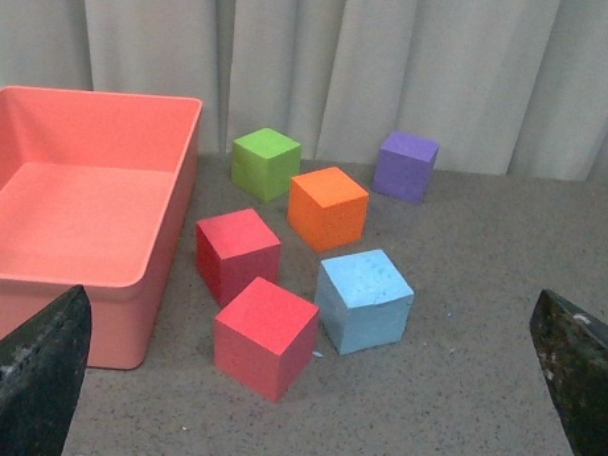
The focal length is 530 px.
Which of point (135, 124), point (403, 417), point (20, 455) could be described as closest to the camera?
point (20, 455)

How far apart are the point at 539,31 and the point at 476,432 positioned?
478 mm

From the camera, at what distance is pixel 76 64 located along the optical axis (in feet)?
2.220

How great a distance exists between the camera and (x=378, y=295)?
1.443 ft

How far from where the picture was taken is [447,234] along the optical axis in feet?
2.042

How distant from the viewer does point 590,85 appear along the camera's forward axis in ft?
2.248

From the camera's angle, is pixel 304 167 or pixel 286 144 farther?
pixel 304 167

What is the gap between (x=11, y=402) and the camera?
70 mm

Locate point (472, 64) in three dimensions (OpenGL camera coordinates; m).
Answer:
(0.207, 0.203, -0.664)

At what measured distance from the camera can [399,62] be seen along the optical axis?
660mm

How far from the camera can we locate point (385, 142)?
666 mm

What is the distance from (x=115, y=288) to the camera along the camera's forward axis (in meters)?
0.350

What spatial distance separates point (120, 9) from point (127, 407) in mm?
475

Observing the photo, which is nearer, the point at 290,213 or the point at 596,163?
the point at 290,213

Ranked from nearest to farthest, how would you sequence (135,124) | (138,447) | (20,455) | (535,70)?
1. (20,455)
2. (138,447)
3. (135,124)
4. (535,70)

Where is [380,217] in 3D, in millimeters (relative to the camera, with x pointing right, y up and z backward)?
(89, 13, -638)

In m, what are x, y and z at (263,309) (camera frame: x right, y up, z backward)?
(-0.032, -0.063, -0.409)

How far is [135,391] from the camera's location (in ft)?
1.323

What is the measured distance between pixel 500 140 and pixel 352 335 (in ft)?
1.363

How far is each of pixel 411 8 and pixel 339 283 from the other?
366 millimetres

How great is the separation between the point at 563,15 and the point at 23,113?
2.198ft

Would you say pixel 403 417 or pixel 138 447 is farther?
pixel 403 417

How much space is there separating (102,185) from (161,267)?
23.4 cm
